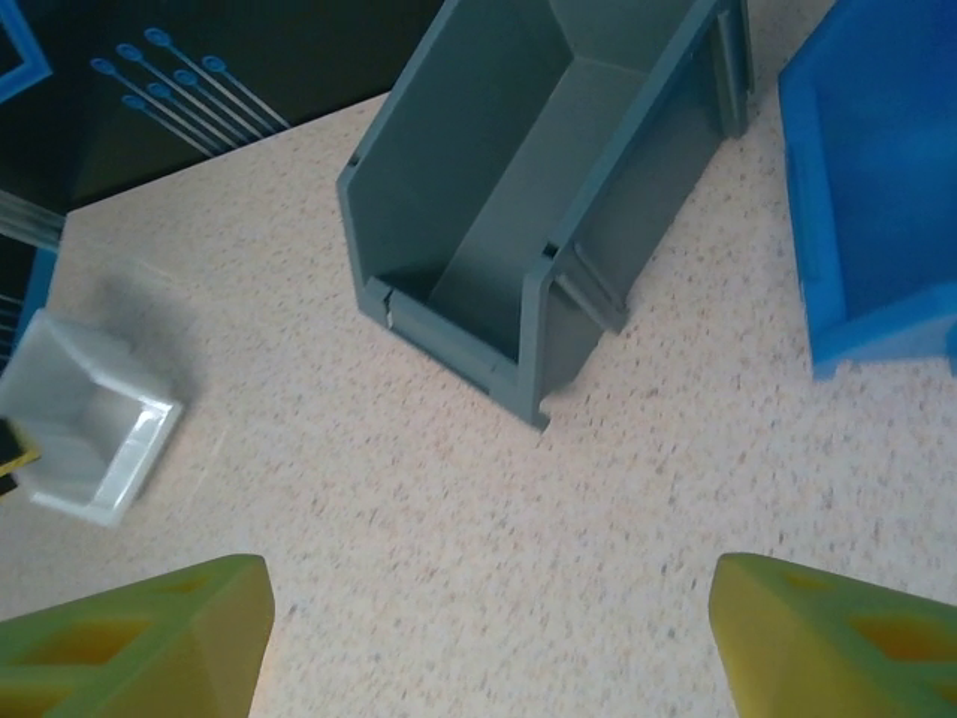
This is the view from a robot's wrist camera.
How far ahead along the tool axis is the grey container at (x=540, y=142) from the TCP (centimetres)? around 37.1 cm
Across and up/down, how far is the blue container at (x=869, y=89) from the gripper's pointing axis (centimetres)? 19.0 cm right, 6.8 cm up
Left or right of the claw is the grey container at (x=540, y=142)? right
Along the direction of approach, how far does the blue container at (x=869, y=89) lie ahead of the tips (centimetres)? around 25.0 cm
